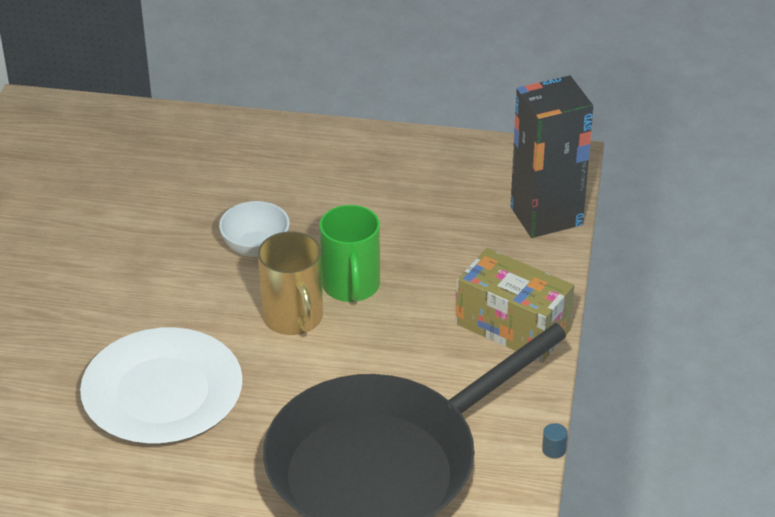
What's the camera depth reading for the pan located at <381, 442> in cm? Approximately 214 cm
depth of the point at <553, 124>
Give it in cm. Approximately 230 cm
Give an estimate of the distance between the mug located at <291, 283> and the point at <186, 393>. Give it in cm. Approximately 18 cm
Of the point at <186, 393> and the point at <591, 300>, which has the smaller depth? The point at <186, 393>
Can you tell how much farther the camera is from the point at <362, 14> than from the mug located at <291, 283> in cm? Approximately 224 cm
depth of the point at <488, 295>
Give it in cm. Approximately 223 cm
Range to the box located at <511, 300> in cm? Approximately 221 cm
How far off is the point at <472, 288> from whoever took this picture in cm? Approximately 224 cm
